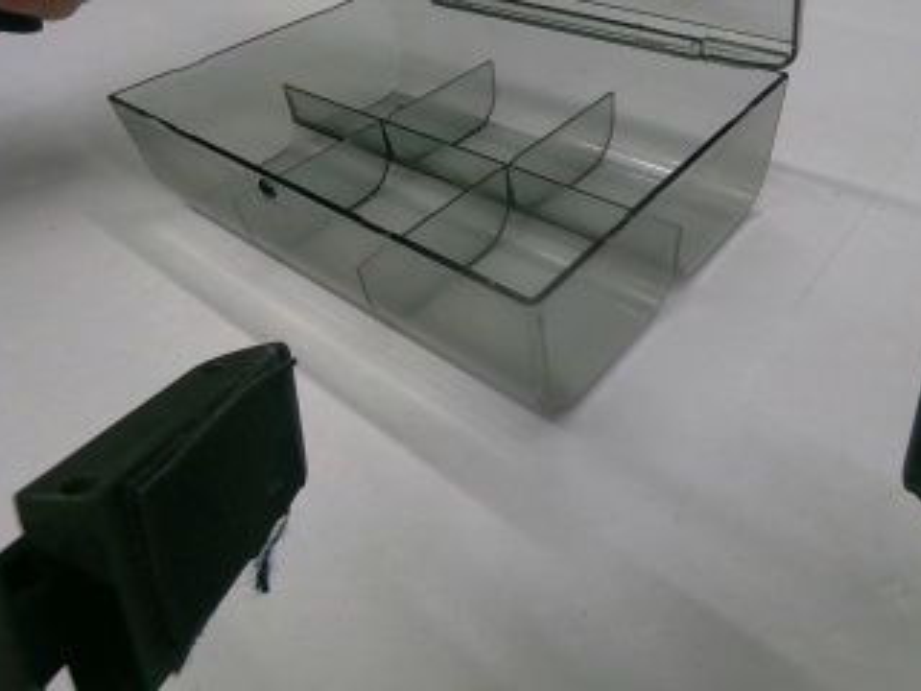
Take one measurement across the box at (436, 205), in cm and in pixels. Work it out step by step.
Physical span ≈ 18.7 cm
Opposite edges: (194, 205), (752, 205)
Span in the image = 752 - 194 = 558 px
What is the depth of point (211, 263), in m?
0.212
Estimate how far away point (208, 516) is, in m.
0.067
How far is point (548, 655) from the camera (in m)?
0.120
